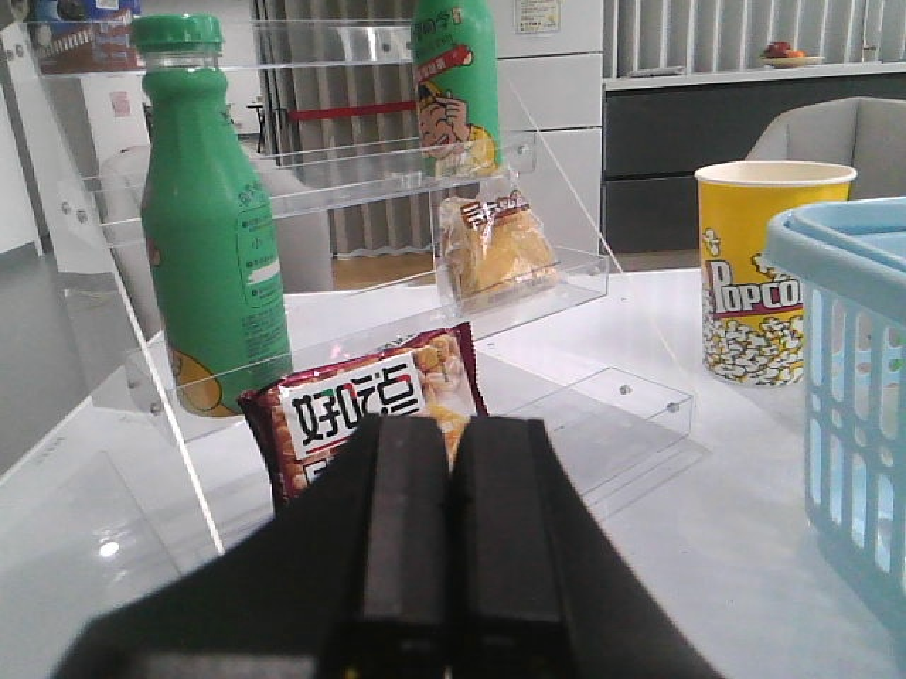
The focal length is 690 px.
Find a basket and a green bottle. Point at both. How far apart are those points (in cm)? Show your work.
Basket: at (844, 248), depth ~ 31.2 cm
Green bottle: at (205, 204), depth ~ 34.7 cm
Difference in the image plane ~ 29.8 cm
Depth difference = 34.7 - 31.2 = 3.5 cm
Straight-line distance = sqrt(difference in the image plane**2 + depth difference**2) = sqrt(29.8**2 + 3.5**2) = 30.0 cm
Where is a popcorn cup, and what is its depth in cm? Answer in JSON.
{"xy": [753, 338], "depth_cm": 58.1}
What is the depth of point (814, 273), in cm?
31.7
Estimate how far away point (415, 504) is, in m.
0.090
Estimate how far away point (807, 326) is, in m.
0.371
